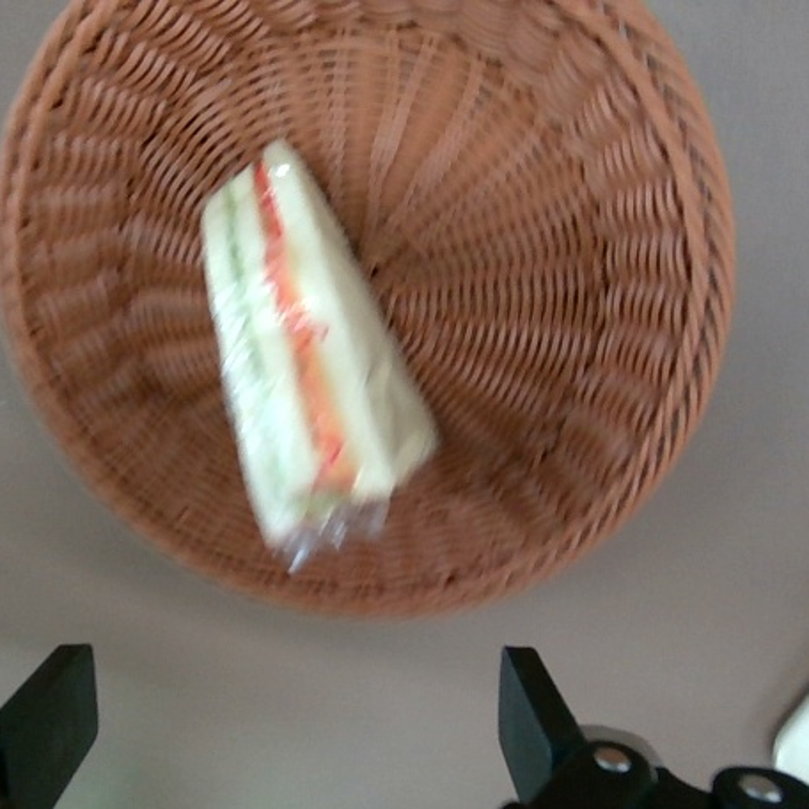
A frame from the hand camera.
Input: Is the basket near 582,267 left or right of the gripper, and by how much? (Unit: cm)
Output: right by 10.9 centimeters
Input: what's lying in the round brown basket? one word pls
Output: Sandwich
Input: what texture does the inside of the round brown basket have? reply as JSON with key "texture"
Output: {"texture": "woven"}
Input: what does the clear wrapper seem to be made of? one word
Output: Plastic
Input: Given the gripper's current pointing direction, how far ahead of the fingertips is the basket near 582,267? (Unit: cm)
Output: 14.5 centimeters
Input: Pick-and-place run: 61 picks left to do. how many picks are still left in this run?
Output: There are 61 picks left to do.
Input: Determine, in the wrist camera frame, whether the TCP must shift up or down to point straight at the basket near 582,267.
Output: up
